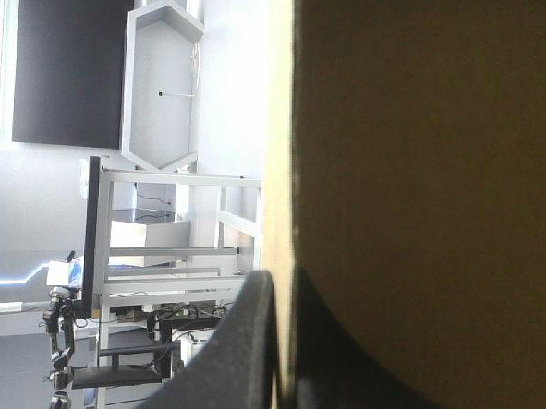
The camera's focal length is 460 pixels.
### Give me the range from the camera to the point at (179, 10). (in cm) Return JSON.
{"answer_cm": 510}

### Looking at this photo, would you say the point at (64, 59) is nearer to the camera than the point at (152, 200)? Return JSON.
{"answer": true}

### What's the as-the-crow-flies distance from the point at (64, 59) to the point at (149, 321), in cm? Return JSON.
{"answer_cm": 318}

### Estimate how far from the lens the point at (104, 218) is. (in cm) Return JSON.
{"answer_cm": 240}

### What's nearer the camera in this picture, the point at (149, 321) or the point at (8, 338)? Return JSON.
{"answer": "point at (149, 321)"}

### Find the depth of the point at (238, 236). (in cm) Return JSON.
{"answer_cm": 352}

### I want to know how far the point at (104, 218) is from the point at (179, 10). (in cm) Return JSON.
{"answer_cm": 353}

